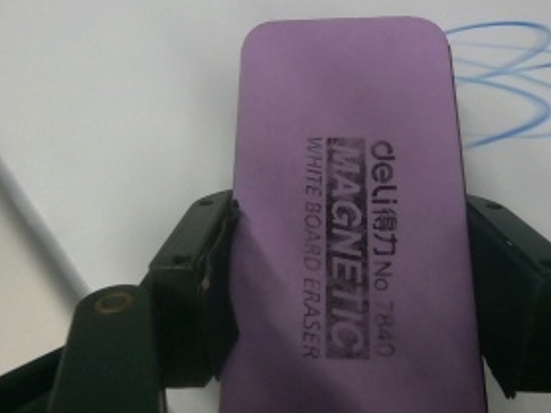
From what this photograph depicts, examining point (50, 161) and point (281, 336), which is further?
point (50, 161)

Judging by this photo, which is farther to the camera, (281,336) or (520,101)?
(520,101)

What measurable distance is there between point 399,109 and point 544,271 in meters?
0.040

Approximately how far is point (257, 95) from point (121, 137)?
59 mm

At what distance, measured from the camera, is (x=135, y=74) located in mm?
137

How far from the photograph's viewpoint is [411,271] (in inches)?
3.04

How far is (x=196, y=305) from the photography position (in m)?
0.068

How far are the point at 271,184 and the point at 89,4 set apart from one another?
0.107 metres

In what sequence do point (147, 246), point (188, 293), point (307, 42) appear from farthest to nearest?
point (147, 246) > point (307, 42) > point (188, 293)

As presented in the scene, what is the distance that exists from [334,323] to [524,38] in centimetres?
11.9

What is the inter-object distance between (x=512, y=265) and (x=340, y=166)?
35 mm

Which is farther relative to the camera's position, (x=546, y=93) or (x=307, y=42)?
(x=546, y=93)

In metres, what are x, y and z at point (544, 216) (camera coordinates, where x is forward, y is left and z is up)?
(0.118, -0.077, -0.003)

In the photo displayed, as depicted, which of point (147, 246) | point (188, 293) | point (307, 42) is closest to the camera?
point (188, 293)

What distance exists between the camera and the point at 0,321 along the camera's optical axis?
0.389ft

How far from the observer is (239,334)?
0.079 m

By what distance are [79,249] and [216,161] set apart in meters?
0.045

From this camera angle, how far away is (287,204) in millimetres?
83

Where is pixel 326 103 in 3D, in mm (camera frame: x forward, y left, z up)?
(87, -11, 21)

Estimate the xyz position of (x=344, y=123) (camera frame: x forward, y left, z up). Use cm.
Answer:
(8.5, -1.4, 1.7)

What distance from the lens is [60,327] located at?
11.7cm

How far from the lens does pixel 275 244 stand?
0.269 feet

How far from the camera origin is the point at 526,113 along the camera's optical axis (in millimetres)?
127
